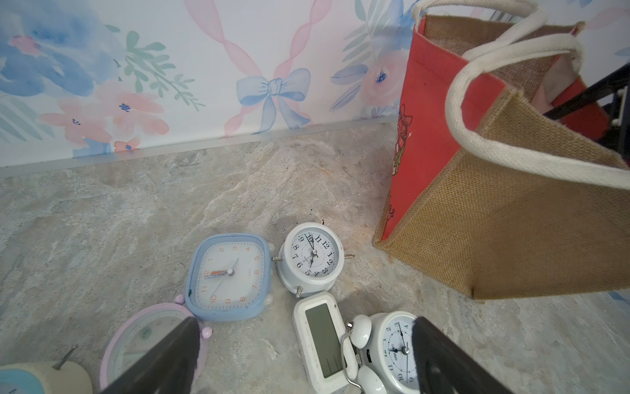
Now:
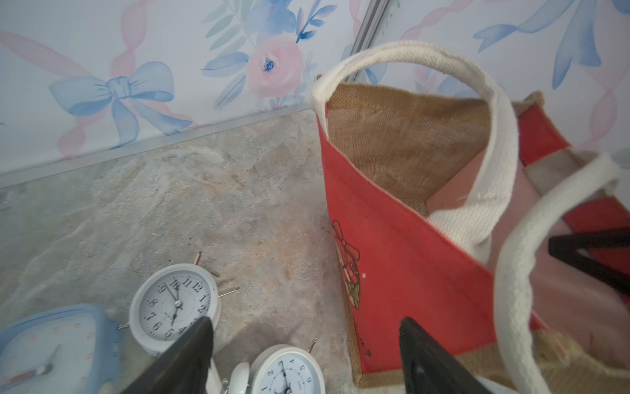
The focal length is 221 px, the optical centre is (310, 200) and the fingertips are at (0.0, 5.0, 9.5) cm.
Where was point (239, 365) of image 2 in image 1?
[359, 316]
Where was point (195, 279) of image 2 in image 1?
[323, 238]
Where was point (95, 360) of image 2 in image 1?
[263, 276]
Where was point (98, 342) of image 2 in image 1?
[265, 264]
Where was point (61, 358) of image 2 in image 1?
[239, 268]
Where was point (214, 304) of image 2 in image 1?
[342, 260]
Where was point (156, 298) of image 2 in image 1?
[297, 244]
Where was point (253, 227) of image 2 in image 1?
[359, 211]
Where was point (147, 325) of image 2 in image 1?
[294, 262]
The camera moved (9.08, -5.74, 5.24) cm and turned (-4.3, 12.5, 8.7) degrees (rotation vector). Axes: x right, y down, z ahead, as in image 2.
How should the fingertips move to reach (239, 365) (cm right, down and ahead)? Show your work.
Same point in image 1: (359, 316)
Lens distortion: small
With the camera's turn undone = (359, 316) rotated by (4.3, -12.5, -8.7) degrees = (324, 288)
Disparity in x = 324 - 239 = 85 px
Pixels from centre = 324 - 310 = 14 px
Depth = (focal length · move right - pixels from centre · move ahead) / disparity = (221 · 9.08 - 14 · 5.24) / 85 = (2006.68 - 73.36) / 85 = 1933.32 / 85 = 22.7 cm
Right of the camera ≈ -7.4 cm
Down from the camera ≈ 15.9 cm
From the fingertips = (right, down, depth) - fingertips = (-7.4, 15.9, 22.7) - (0.0, 5.0, 9.5) = (-7.4, 10.9, 13.2) cm
Between the fingers? no
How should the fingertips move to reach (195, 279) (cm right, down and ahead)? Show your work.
Same point in image 1: (323, 238)
Lens distortion: small
With the camera's turn undone = (323, 238) rotated by (4.3, -12.5, -8.7) degrees = (279, 223)
Disparity in x = 279 - 195 = 84 px
Pixels from centre = 279 - 310 = -31 px
Depth = (focal length · move right - pixels from centre · move ahead) / disparity = (221 · 9.08 - (-31) · 5.24) / 84 = (2006.68 - (-162.44)) / 84 = 2169.12 / 84 = 25.8 cm
Right of the camera ≈ -13.5 cm
Down from the camera ≈ 8.6 cm
From the fingertips = (right, down, depth) - fingertips = (-13.5, 8.6, 25.8) - (0.0, 5.0, 9.5) = (-13.5, 3.6, 16.3) cm
Between the fingers? no
